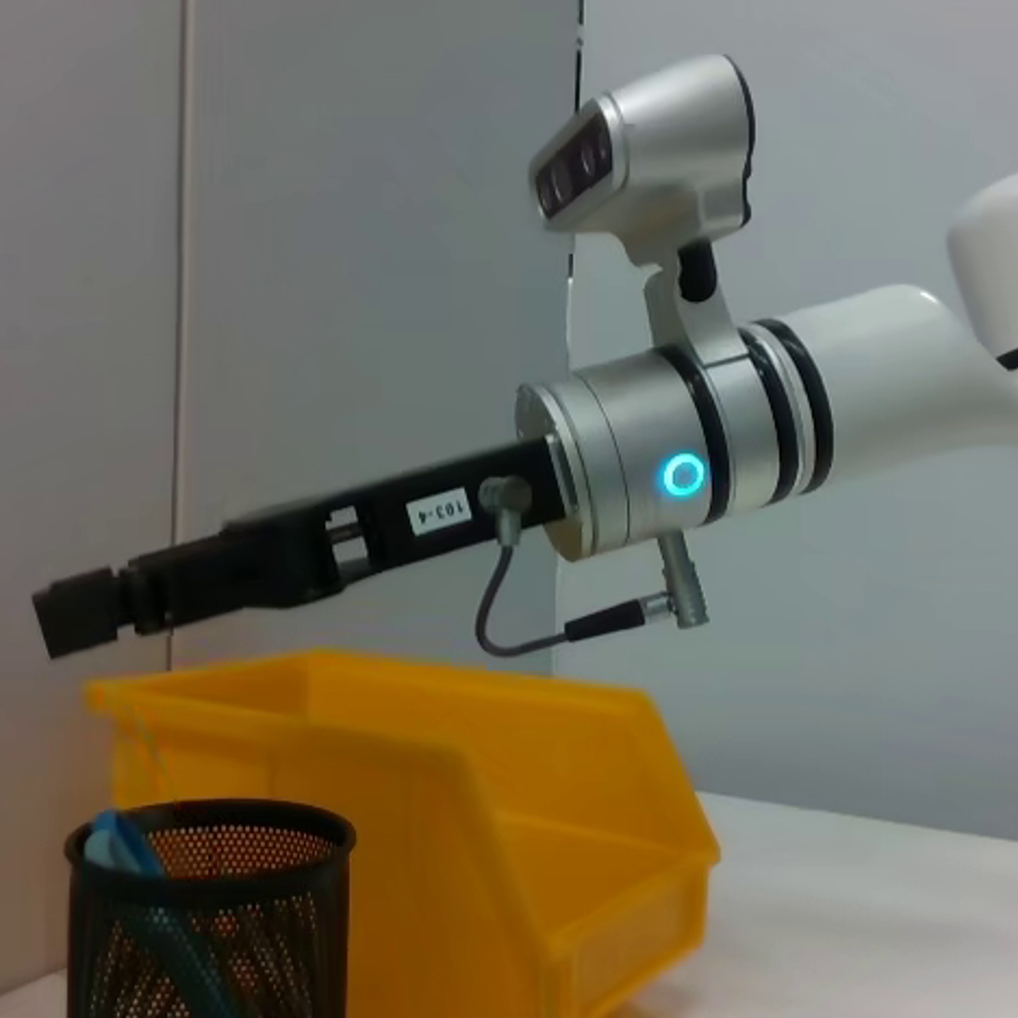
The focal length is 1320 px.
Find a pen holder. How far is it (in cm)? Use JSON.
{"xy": [207, 912], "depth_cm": 35.4}
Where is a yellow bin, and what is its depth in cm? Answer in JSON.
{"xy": [480, 802], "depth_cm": 43.6}
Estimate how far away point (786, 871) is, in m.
0.714
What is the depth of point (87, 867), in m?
0.362
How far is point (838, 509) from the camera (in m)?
0.904
